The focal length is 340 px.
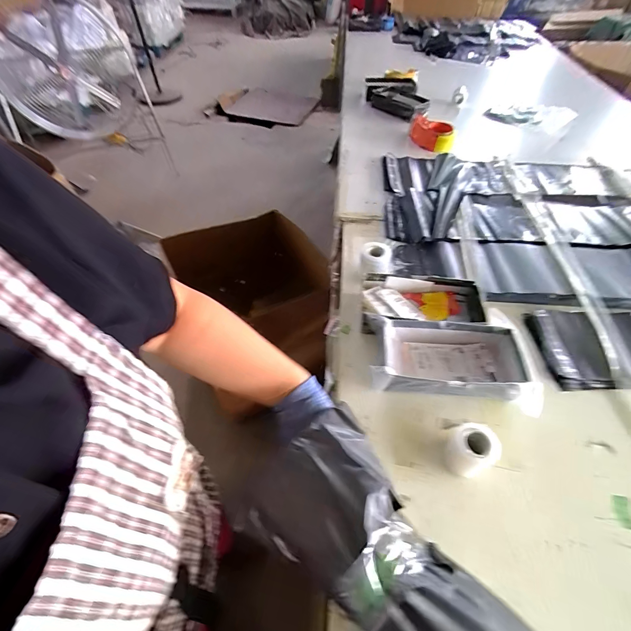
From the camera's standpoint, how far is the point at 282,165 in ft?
7.662

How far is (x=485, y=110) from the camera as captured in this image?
1156 millimetres

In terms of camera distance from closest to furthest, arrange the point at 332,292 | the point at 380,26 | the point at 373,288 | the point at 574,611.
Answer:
1. the point at 574,611
2. the point at 373,288
3. the point at 332,292
4. the point at 380,26

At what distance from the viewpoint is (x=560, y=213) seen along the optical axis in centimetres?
74.4

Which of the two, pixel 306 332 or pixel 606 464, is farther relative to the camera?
pixel 306 332

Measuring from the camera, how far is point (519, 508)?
445mm

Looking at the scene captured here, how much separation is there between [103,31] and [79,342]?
8.733 feet

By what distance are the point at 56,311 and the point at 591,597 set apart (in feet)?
1.958

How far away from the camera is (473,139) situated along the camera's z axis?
121.7cm

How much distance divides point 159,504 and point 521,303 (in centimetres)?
67.7

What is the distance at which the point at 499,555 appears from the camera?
417 mm

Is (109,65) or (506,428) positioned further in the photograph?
(109,65)

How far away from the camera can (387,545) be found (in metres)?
0.307

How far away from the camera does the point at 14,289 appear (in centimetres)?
17.9

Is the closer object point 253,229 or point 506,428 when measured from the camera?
point 506,428

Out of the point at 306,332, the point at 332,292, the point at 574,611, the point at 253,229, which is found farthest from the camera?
the point at 253,229

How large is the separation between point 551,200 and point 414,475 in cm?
70.5

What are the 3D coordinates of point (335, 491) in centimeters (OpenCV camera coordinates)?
(2.0, 17.3, 32.9)

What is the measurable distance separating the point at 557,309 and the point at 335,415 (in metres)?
0.514

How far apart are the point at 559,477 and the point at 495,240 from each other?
476mm

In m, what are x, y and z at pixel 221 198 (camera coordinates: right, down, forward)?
(-0.642, -0.801, 2.298)

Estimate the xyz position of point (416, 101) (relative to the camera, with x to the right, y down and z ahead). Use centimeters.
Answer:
(33.0, -69.7, 109.5)

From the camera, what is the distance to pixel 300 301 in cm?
106.8
